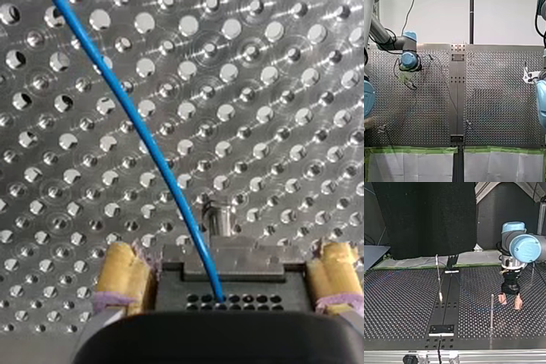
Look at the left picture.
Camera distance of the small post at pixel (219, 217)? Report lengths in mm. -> approximately 253 mm
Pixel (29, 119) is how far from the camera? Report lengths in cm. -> approximately 24.5 cm
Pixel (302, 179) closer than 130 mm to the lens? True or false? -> false
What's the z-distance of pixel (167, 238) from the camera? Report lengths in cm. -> approximately 27.5 cm
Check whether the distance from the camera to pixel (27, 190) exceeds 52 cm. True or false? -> false
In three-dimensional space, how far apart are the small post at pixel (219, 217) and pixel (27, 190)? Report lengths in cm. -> approximately 10.7 cm
